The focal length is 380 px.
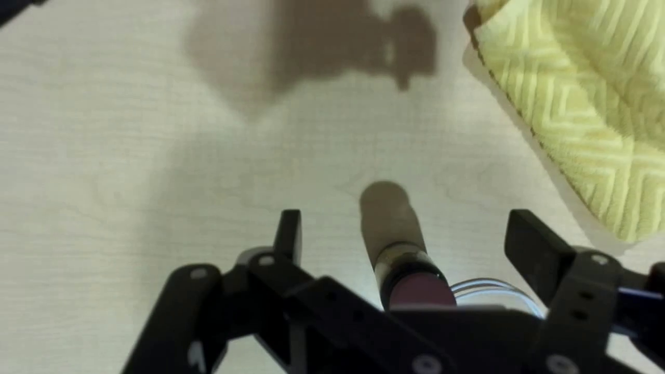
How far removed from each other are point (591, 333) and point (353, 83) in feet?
0.869

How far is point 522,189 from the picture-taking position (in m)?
0.318

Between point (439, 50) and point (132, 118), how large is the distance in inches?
10.31

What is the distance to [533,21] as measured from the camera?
27.1 cm

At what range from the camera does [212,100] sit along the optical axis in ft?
1.049

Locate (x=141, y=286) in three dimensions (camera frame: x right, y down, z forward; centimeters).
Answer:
(-17.0, 8.7, 33.6)

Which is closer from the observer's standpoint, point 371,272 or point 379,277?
point 379,277

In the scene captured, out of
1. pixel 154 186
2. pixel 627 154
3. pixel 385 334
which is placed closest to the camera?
pixel 385 334

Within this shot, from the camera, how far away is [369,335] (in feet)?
0.259

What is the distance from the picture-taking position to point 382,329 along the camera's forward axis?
8.0cm

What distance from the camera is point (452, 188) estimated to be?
1.050 feet

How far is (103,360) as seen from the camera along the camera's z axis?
343mm

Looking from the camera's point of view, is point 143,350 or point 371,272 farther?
point 371,272

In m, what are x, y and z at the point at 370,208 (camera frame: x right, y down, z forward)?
(0.031, 0.017, 0.324)

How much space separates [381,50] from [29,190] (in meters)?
0.326

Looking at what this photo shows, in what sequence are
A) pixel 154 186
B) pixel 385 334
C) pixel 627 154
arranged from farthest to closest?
1. pixel 154 186
2. pixel 627 154
3. pixel 385 334

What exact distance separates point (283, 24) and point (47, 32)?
0.200m

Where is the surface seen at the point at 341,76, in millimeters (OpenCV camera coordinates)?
(6, -92, 315)

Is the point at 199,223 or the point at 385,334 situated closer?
the point at 385,334

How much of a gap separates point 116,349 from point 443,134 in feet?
1.130

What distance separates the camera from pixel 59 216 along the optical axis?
1.094 feet

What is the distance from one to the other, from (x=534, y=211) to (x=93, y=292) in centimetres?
38.8

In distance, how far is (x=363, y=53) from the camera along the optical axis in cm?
31.3
